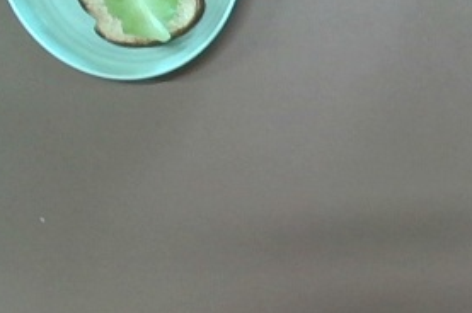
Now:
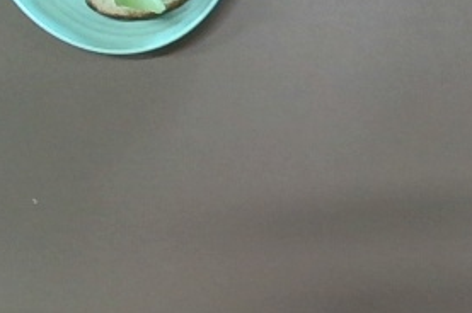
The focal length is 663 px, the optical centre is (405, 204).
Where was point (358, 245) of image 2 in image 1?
[354, 263]
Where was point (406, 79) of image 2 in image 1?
[400, 103]
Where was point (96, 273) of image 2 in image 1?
[100, 289]
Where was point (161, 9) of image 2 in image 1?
[166, 37]
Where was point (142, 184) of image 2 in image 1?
[146, 204]
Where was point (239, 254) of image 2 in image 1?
[239, 271]
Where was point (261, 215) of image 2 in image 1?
[260, 233]
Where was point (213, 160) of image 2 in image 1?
[215, 181]
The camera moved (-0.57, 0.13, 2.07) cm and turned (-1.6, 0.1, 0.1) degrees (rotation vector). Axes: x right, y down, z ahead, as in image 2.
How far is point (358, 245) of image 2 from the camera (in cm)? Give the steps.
In image 1: (354, 263)
Lens distortion: small
Without the rotation = (354, 263) rotated by (1.6, -0.1, -0.1) degrees = (353, 244)
Disparity in x = 353 - 358 = -5 px, too small to triangulate
Estimated depth ≈ 55.6 cm
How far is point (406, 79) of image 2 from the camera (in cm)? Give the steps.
In image 1: (400, 103)
Lens distortion: small
Without the rotation = (400, 103) rotated by (1.6, -0.1, -0.1) degrees = (399, 84)
Disparity in x = 399 - 406 = -7 px, too small to triangulate
Estimated depth ≈ 52.8 cm
